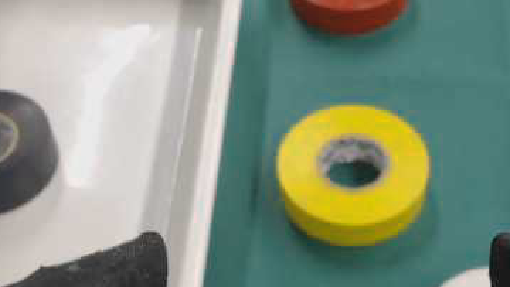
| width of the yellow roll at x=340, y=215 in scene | 7.3 cm |
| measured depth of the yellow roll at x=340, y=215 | 42.6 cm |
